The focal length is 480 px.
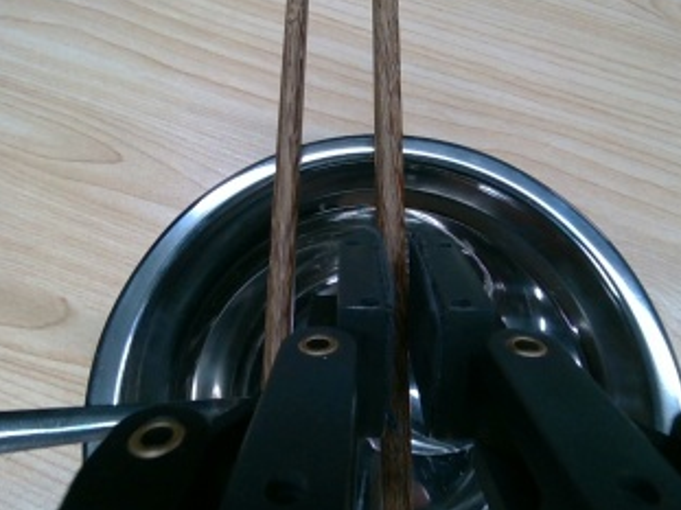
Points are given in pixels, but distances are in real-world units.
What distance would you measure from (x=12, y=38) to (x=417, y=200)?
215 millimetres

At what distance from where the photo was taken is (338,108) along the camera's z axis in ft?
0.668

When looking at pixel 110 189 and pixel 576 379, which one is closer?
pixel 576 379

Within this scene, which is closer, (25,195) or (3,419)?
(3,419)

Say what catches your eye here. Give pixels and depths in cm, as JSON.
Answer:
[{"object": "metal handle", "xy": [1, 430], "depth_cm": 9.8}, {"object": "bowl", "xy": [594, 279], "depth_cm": 12.0}]

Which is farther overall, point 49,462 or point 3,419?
point 49,462

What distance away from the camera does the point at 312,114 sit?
0.203 metres

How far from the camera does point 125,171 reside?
196mm

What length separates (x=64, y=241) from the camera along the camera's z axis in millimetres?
185

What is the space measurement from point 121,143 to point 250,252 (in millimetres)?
102

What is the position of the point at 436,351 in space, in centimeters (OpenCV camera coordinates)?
(1.5, 1.5, 7.5)

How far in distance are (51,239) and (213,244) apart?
0.308 ft

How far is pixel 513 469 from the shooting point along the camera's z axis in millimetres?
65

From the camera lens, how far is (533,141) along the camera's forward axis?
0.636ft

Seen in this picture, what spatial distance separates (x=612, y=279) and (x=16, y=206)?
0.212m

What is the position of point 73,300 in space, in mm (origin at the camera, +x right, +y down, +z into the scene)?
(-97, 17, 176)

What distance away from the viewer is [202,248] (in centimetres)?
12.9

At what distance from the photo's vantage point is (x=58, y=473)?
15.4 cm
